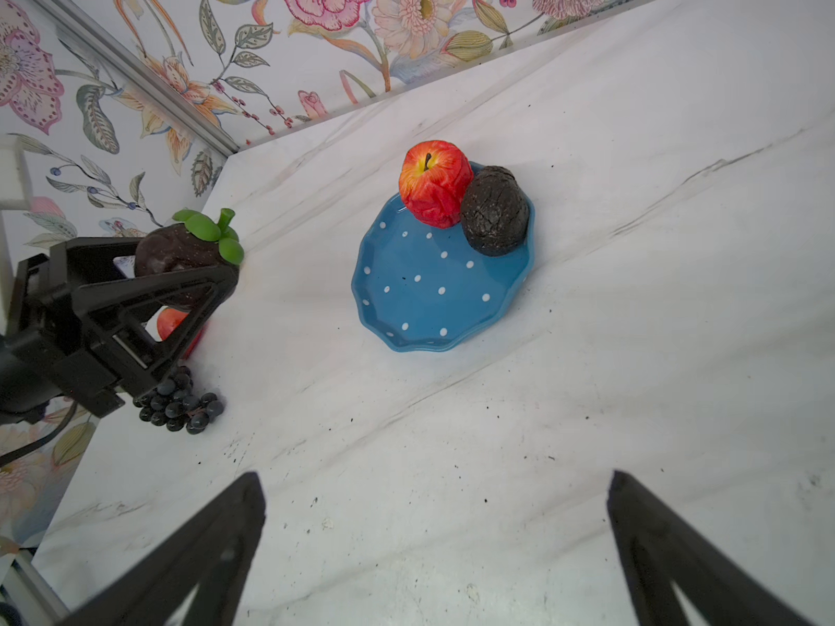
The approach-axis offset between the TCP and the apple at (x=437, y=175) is 26.0 centimetres.
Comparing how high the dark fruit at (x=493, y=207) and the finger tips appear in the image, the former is higher.
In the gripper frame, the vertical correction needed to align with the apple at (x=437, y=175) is 4.2 centimetres up.
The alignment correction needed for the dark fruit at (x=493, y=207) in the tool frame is 4.4 centimetres right and 2.5 centimetres up.
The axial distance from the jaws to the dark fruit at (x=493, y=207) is 21.6 centimetres.
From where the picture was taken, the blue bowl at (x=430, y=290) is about 34.2 centimetres away.
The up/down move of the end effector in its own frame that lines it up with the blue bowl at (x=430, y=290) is 5.7 centimetres down.
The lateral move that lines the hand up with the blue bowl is 0.6 centimetres left.
